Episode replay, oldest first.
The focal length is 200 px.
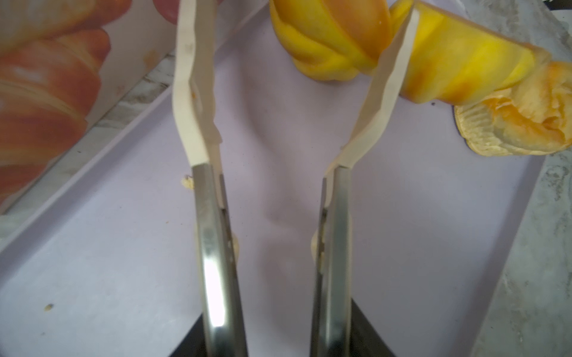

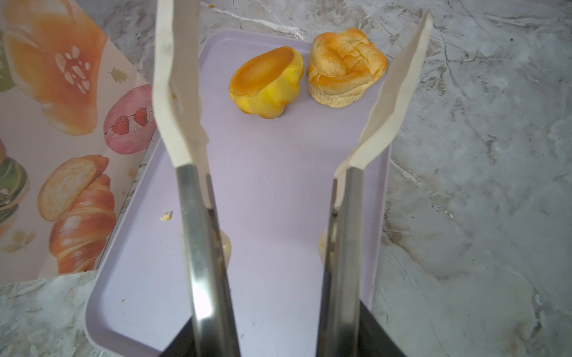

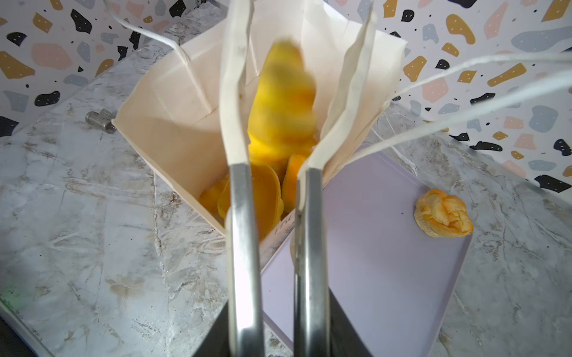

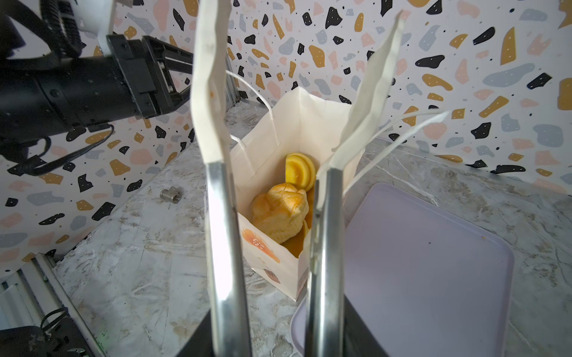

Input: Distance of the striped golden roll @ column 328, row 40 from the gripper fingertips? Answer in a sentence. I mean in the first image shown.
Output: Distance is 0.118 m.
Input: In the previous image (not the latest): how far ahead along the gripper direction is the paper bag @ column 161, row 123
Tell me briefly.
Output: Something like 0.095 m.
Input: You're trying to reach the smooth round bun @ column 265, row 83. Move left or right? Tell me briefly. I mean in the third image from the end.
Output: Left, that's it.
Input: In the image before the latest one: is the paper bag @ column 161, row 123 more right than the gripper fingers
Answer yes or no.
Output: no
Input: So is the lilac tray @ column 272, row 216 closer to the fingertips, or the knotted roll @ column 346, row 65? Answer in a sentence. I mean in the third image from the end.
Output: Closest is the lilac tray.
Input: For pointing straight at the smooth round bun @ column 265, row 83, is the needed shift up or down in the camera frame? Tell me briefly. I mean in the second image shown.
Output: Needs to go up.
